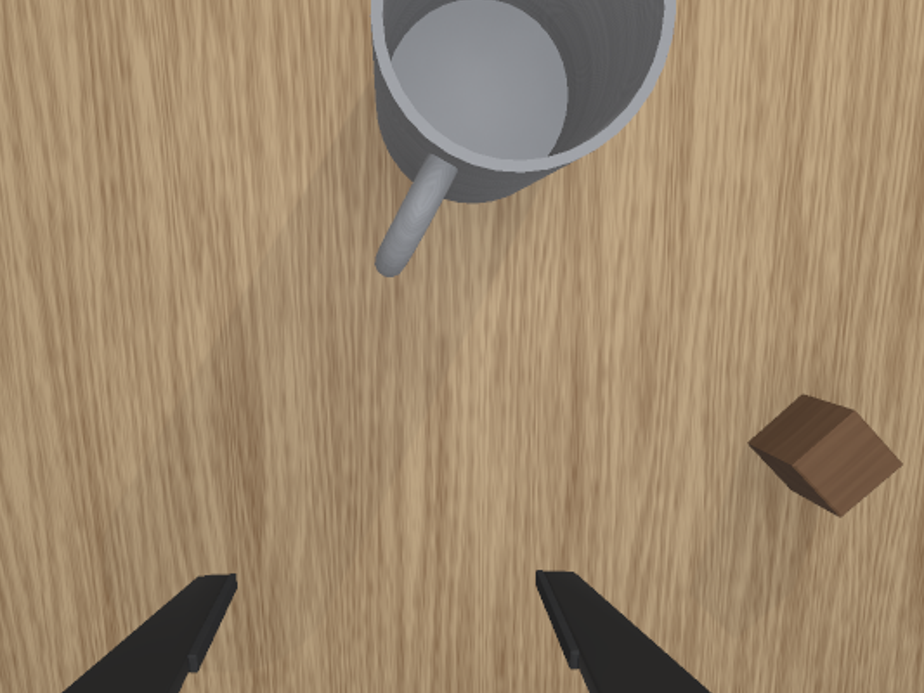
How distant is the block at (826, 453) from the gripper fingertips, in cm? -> 18.7 centimetres
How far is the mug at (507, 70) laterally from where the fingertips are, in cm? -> Right 4.4 centimetres
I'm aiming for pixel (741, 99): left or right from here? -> Right
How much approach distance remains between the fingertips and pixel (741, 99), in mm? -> 118 millimetres
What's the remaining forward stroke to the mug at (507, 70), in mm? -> 112 millimetres
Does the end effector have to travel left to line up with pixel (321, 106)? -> Yes
